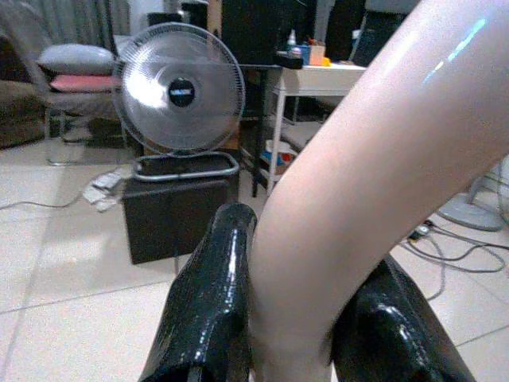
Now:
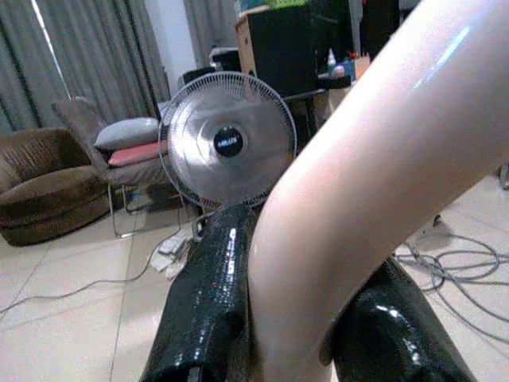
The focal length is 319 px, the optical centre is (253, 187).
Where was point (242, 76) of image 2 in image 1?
[206, 34]
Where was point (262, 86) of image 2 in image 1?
[222, 48]
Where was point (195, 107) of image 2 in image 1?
[155, 51]
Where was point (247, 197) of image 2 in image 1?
[189, 147]
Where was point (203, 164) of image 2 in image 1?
[153, 107]
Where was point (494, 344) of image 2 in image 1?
hidden
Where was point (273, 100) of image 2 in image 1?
[229, 64]
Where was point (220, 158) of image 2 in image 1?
[171, 106]
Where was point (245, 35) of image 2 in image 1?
out of view
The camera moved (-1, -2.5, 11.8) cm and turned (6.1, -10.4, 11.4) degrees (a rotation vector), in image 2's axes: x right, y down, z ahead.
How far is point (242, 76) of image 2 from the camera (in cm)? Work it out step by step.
Match in image 1: (206, 34)
Lens distortion: small
With the camera's turn undone = (206, 34) rotated by (-6.1, 10.4, -11.4) degrees = (240, 82)
Parallax in y = 82 - 76 = 6 px, too small to triangulate
Depth by eye ≈ 98.2 cm
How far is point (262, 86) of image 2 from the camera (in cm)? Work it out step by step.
Match in image 1: (222, 48)
Lens distortion: small
With the camera's turn undone = (222, 48) rotated by (-6.1, 10.4, -11.4) degrees = (257, 90)
Parallax in x = 257 - 262 = -5 px, too small to triangulate
Depth by eye ≈ 98.7 cm
